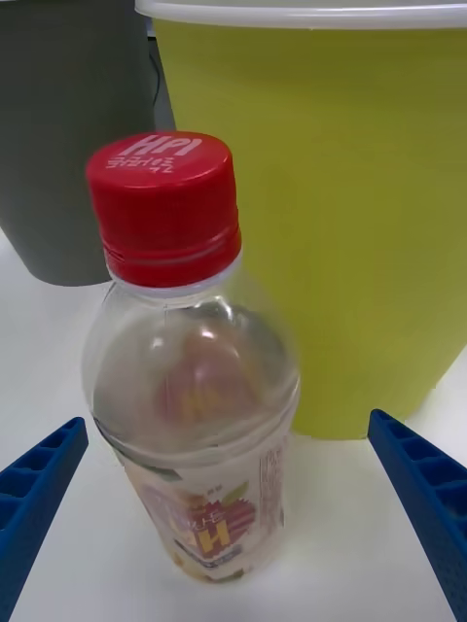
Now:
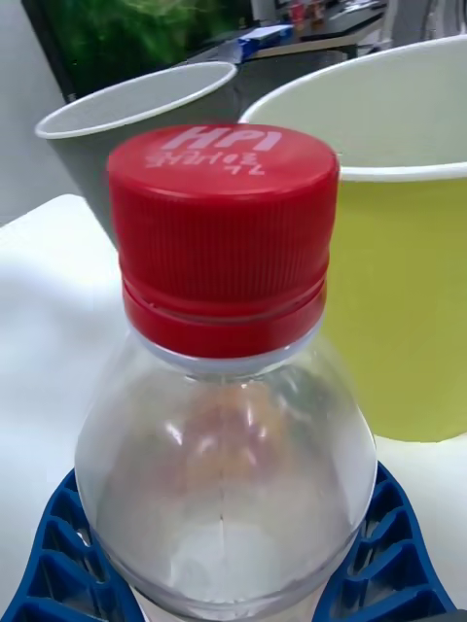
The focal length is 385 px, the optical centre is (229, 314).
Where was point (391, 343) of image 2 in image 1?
[334, 317]
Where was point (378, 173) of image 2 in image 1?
[363, 16]
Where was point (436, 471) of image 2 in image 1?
[366, 473]
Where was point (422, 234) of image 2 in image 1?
[404, 147]
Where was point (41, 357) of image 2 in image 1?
out of view
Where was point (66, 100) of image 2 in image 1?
out of view
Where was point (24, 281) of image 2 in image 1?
out of view
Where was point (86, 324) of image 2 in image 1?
out of view
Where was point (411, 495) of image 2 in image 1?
[339, 503]
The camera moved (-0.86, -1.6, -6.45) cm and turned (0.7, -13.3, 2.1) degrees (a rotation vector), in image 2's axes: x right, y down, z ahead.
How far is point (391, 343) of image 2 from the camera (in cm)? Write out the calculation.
Match in image 1: (334, 317)
Lens distortion: small
Corrected for the turn = (334, 317) rotated by (-0.7, 13.3, -2.1) degrees = (439, 316)
Disparity in x = 439 - 391 = 48 px
Pixels from centre = 439 - 229 = 210 px
Depth = (focal length * move right - pixels from centre * move ahead) / disparity = (385 * (-0.86) - 210 * (-6.45)) / 48 = (-331.1 - (-1354.5)) / 48 = 1023.4 / 48 = 21.3 cm
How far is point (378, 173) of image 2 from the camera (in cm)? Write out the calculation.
Match in image 1: (363, 16)
Lens distortion: too large to triangulate
Depth ~ 14.3 cm
